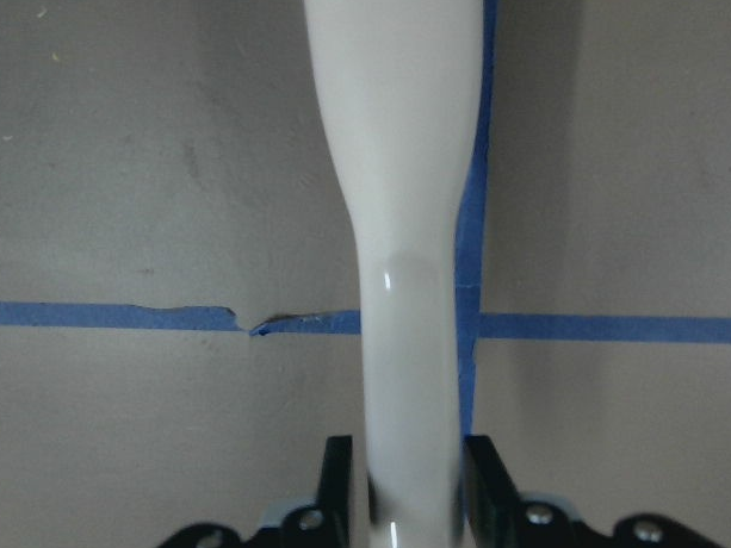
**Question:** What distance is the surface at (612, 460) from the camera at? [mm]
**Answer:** Its depth is about 214 mm.

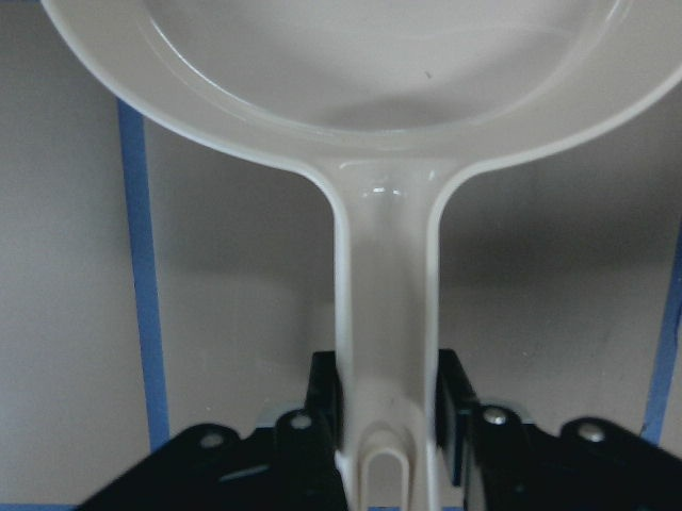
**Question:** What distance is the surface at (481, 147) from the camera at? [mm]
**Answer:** Its depth is about 164 mm.

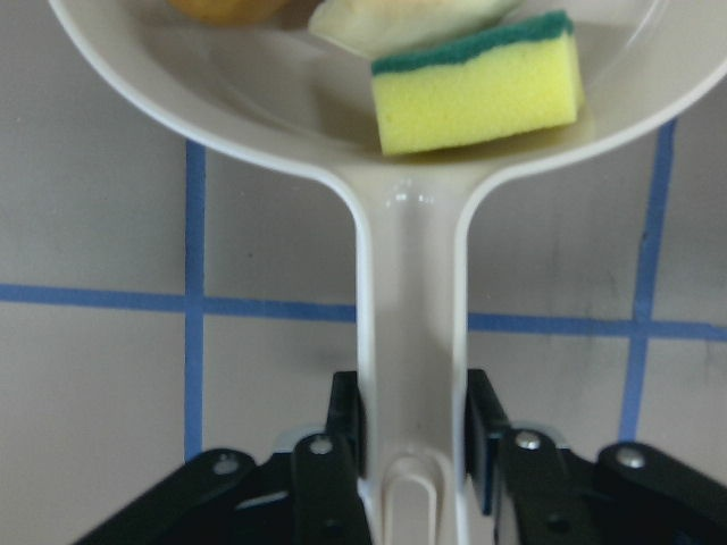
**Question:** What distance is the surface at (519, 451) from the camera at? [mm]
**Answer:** Its depth is about 107 mm.

